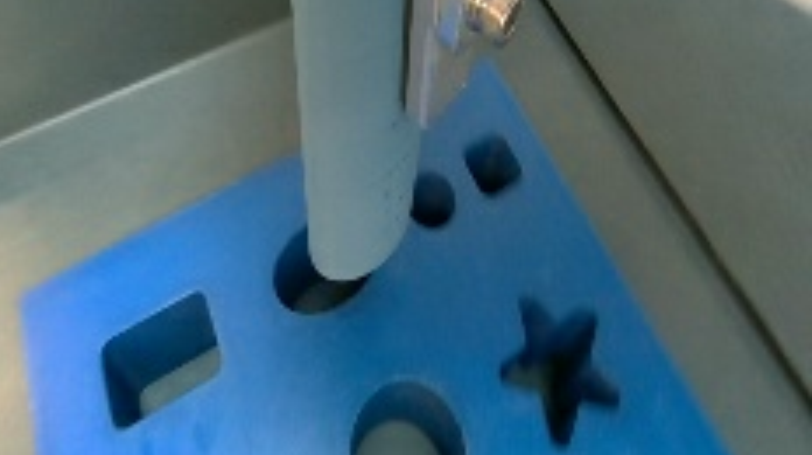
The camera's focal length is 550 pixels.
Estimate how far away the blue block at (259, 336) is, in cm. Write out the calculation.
Real size ~ 25.0 cm
Edge pixels: (26, 336), (652, 336)
Size in pixels = 652 - 26 = 626 px
Depth = focal length * real size / size in pixels = 550 * 25.0 / 626 = 22.0 cm
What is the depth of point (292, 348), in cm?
21.5
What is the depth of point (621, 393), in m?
0.208
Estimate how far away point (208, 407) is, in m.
0.205
